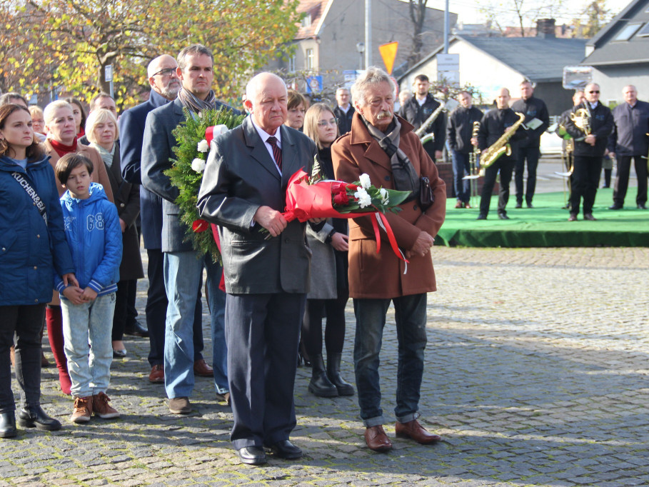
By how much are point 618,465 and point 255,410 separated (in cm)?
196

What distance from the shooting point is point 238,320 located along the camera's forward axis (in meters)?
4.78

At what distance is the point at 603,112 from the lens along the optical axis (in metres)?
14.5

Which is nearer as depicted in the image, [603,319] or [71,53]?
[603,319]

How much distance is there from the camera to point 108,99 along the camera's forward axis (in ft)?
29.7

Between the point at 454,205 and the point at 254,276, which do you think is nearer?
the point at 254,276

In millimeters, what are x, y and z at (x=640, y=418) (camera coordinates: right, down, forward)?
(1977, 1094, 5465)

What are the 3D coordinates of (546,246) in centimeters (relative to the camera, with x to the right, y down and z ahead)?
(333, 5, 1306)

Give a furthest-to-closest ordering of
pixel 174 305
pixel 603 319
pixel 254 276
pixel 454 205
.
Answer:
pixel 454 205 > pixel 603 319 > pixel 174 305 > pixel 254 276

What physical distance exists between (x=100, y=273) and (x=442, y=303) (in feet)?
15.1

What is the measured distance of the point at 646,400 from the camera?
583cm

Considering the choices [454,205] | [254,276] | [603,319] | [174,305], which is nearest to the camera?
[254,276]

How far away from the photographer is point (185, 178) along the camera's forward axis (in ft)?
16.9

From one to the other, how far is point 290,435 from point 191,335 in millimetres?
1015

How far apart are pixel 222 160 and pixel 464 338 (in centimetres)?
381

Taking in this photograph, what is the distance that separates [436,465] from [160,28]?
16221 millimetres

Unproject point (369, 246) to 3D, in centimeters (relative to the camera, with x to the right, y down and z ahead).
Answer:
(26, 2, 512)

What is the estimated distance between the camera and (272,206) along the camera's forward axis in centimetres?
473

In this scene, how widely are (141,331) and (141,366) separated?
1.21 meters

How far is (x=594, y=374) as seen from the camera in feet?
21.3

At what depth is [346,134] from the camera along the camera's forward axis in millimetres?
5268

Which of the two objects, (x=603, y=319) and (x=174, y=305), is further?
(x=603, y=319)

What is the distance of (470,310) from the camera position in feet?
29.2
